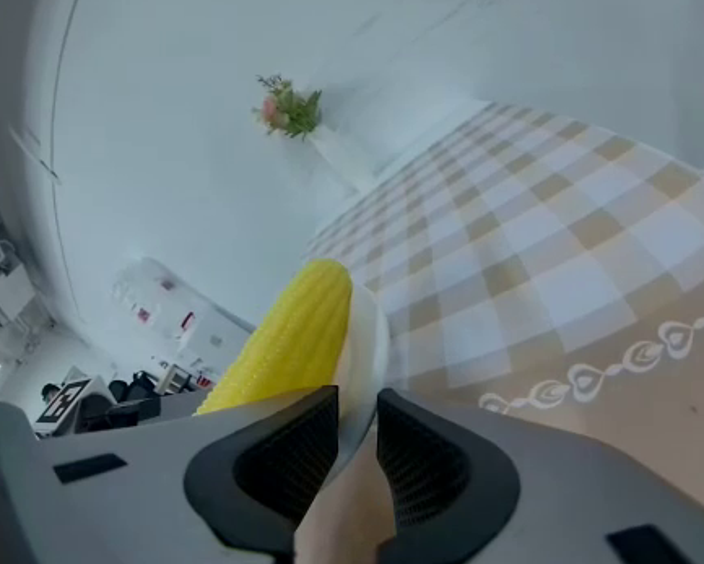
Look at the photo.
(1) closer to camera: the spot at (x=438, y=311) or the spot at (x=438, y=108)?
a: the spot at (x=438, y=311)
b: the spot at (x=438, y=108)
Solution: a
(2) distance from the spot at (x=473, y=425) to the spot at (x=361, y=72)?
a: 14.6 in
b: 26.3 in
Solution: b
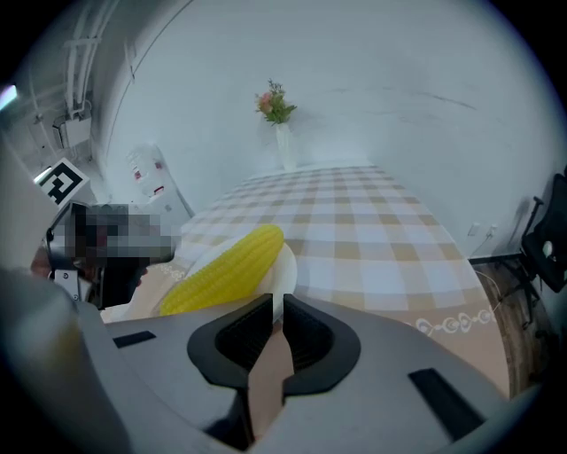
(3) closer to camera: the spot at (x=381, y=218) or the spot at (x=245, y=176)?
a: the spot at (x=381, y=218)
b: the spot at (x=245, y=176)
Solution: a
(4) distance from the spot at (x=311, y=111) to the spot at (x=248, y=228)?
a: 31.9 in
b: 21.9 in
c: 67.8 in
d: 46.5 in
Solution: b
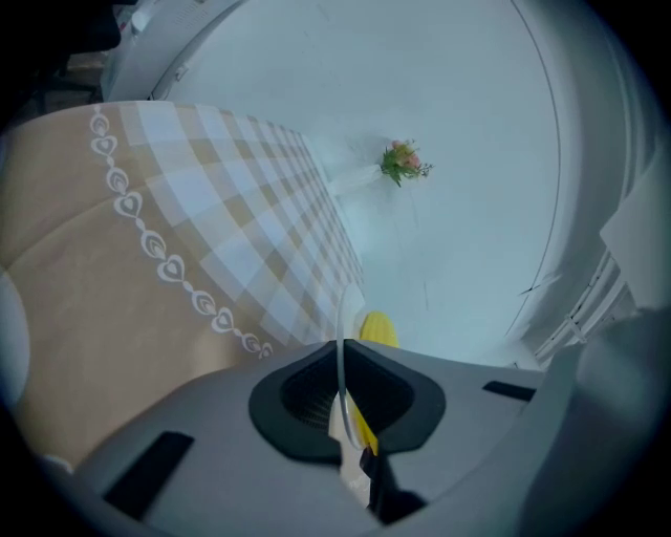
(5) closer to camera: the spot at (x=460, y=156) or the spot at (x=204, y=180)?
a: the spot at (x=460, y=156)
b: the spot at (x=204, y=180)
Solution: b
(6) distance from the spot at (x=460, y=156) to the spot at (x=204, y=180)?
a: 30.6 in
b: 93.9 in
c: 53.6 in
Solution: a
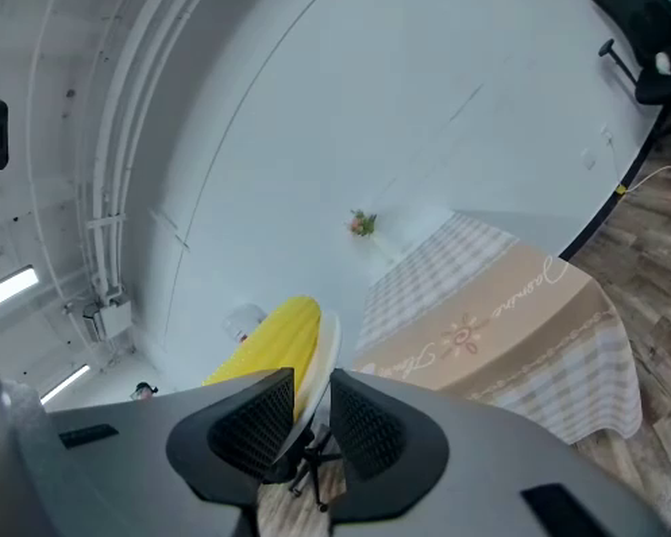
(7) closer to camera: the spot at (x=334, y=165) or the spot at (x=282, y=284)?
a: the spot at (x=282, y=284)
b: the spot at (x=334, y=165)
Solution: b
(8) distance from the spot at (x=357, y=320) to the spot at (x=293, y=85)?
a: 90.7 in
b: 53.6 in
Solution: b
